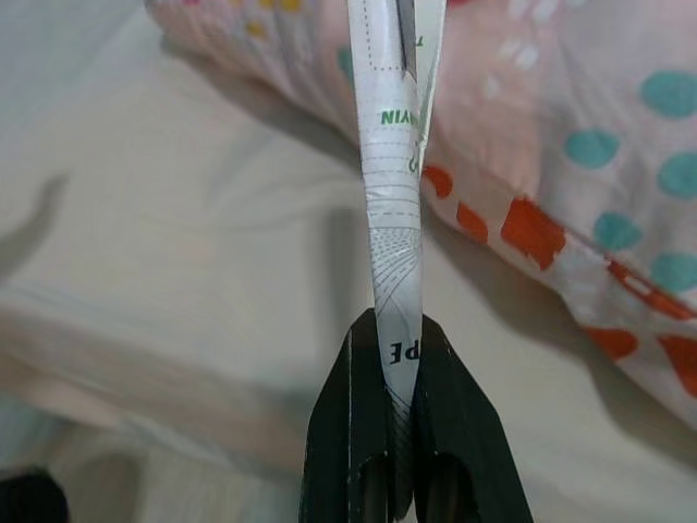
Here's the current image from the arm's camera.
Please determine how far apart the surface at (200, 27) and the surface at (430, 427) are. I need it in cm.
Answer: About 32.8 cm, straight-line.
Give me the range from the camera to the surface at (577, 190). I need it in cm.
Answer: The depth is 15.2 cm.
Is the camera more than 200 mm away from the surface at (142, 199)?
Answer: Yes
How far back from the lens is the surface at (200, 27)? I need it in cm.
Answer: I'd estimate 31.1 cm.
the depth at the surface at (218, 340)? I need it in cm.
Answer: Approximately 24.5 cm.
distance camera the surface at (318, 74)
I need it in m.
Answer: Looks like 0.241 m.
